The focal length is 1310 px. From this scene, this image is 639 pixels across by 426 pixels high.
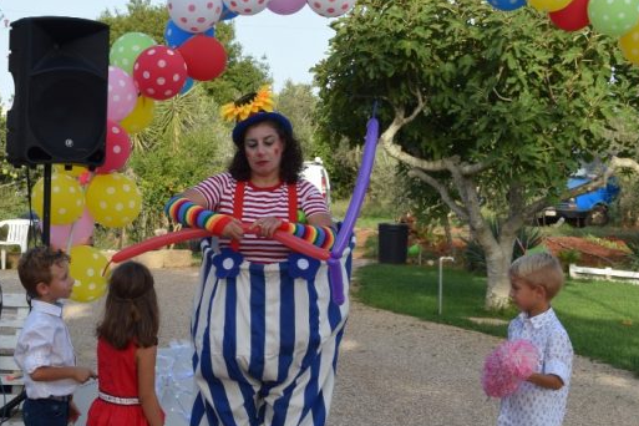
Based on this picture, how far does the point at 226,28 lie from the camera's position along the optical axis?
45.8 metres

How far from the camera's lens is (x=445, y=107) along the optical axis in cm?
1468

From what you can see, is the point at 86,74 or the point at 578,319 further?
the point at 578,319

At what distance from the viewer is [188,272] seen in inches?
831

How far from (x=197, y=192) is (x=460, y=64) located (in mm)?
8943

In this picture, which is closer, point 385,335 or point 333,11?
point 333,11

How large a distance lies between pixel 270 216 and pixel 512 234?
10793 millimetres

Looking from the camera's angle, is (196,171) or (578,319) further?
(196,171)

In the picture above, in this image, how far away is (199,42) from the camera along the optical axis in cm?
781

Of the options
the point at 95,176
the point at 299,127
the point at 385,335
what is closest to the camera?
the point at 95,176

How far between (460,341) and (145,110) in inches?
259

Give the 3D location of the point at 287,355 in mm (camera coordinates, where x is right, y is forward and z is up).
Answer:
(-151, 6060, -659)

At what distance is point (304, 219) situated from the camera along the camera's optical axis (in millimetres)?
6136

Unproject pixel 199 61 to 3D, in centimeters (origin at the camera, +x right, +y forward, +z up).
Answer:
(-72, 781, 91)

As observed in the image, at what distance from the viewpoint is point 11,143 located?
21.4ft

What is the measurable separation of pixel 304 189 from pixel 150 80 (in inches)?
73.9

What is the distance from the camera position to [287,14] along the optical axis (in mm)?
8061

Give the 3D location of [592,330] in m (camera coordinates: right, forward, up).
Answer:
(3.01, 14.75, -1.30)

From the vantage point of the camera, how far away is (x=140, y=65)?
7.68 m

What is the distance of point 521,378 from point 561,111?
970cm

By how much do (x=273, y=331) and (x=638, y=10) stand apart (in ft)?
10.6

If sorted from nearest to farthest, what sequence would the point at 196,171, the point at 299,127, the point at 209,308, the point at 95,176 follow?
the point at 209,308 < the point at 95,176 < the point at 196,171 < the point at 299,127

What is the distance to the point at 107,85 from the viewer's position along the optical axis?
683 centimetres
